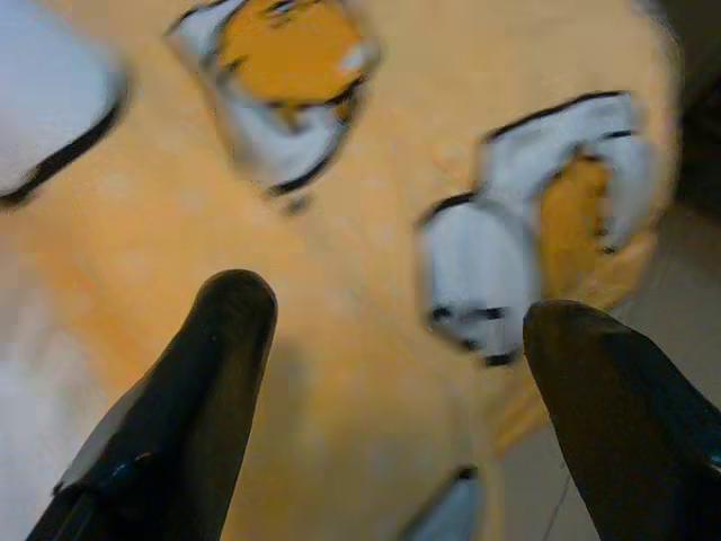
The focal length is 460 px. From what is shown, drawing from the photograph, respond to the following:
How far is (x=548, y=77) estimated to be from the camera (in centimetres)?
37.9

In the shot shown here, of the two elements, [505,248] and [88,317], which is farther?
[505,248]

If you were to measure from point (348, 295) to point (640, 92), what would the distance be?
38.9 cm

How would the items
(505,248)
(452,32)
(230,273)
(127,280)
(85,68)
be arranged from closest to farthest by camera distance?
(230,273) → (127,280) → (85,68) → (505,248) → (452,32)

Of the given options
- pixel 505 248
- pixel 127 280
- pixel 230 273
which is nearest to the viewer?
pixel 230 273

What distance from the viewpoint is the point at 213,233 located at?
0.616ft

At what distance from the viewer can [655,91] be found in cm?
43.7

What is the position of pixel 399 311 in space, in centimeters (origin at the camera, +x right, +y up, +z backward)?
(1.9, -2.0, -23.9)

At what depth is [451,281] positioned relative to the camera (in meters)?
0.269

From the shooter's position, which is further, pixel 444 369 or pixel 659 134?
pixel 659 134

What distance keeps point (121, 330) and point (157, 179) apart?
0.064 metres

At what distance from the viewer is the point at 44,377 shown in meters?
0.180

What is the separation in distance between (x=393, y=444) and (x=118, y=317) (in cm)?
12.3

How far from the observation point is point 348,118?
11.53 inches

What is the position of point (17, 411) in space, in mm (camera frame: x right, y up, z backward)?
(-130, -52, -172)

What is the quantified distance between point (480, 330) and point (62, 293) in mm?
215

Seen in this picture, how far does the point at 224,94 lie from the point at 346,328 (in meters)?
0.176

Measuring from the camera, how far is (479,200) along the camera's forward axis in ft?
0.978

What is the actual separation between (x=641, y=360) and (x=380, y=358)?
135mm

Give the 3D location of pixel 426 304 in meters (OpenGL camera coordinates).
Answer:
(0.035, -0.018, -0.253)

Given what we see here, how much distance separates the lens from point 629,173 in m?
0.393

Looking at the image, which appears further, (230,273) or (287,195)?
(287,195)

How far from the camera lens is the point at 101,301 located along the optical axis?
17.7 cm
